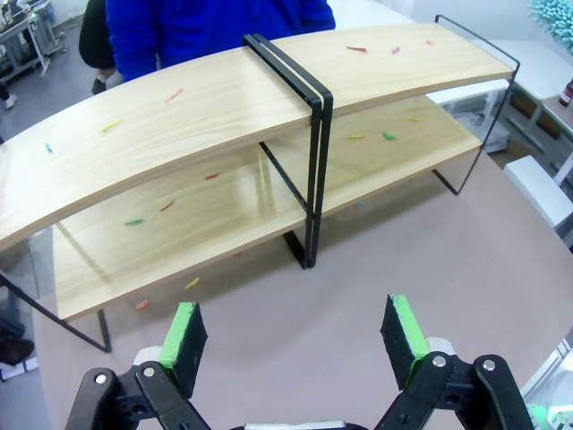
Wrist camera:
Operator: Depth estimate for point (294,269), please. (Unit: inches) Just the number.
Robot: 23.5
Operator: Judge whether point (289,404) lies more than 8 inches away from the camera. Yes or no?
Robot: yes
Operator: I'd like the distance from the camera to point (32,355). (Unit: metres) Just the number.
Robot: 1.223
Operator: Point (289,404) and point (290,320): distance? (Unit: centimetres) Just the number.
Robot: 14.6
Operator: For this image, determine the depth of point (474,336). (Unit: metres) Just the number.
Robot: 0.509
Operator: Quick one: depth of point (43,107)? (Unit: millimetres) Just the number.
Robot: 2218
